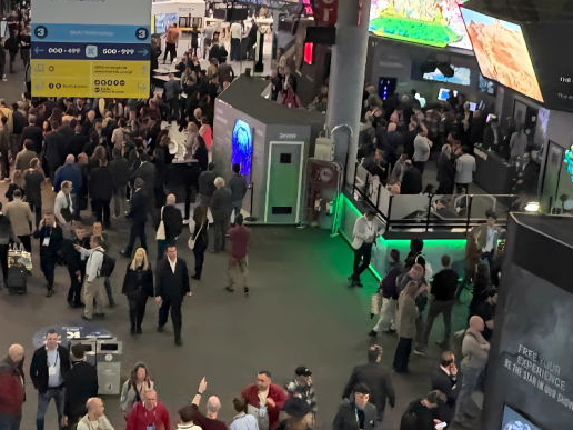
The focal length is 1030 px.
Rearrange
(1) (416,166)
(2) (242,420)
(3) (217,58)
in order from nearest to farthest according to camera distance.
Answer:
1. (2) (242,420)
2. (1) (416,166)
3. (3) (217,58)

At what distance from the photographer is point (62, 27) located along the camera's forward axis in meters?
10.8

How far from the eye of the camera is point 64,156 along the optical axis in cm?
1477

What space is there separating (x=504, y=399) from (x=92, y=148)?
9131 millimetres

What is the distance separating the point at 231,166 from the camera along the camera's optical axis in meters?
14.8

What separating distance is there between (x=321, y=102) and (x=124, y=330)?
378 inches

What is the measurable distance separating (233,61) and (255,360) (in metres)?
20.5

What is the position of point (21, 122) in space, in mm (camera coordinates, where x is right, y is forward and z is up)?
(-4250, 16188, 1481)

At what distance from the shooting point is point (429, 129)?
1900cm

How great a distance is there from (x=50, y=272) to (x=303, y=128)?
4.52 m

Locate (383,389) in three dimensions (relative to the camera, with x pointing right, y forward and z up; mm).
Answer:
(762, 8213, -1381)

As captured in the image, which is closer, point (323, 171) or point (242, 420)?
point (242, 420)

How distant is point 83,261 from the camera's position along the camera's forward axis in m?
11.3

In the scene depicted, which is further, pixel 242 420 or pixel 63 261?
pixel 63 261

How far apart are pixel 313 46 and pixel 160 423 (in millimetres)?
16147

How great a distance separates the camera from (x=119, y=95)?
11273 mm

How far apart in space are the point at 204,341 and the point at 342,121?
5674 millimetres

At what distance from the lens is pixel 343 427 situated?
298 inches

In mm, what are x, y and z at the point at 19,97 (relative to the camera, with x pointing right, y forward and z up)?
(-5992, 22632, 2645)

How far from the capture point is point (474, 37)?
1512 centimetres

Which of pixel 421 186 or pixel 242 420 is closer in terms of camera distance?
pixel 242 420

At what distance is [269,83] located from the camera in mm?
18963

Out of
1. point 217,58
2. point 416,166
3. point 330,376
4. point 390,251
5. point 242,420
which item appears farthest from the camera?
point 217,58
